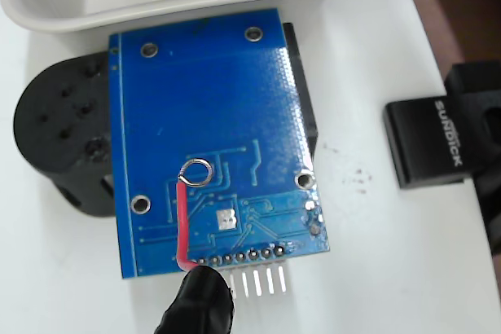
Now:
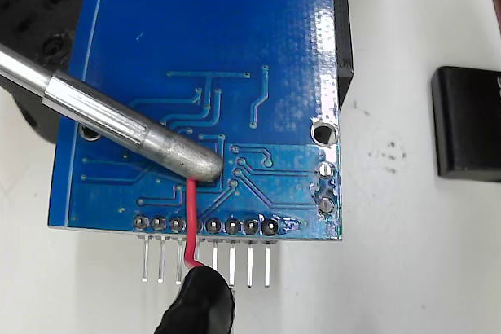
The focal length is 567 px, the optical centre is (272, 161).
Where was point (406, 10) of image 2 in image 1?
[354, 59]
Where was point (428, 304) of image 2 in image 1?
[409, 287]
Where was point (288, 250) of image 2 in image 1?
[294, 265]
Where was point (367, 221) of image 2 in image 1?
[350, 233]
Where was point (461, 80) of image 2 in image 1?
[406, 111]
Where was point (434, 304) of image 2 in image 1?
[414, 287]
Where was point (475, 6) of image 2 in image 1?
[410, 43]
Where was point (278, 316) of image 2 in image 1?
[295, 317]
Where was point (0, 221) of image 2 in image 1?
[64, 284]
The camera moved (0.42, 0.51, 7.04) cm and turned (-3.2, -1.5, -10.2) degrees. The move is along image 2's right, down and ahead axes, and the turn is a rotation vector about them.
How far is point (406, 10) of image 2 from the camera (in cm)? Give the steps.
Match in image 1: (354, 59)
Lens distortion: too large to triangulate
Depth ≈ 26.8 cm
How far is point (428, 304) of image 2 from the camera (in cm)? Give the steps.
Match in image 1: (409, 287)
Lens distortion: too large to triangulate
Depth ≈ 22.0 cm
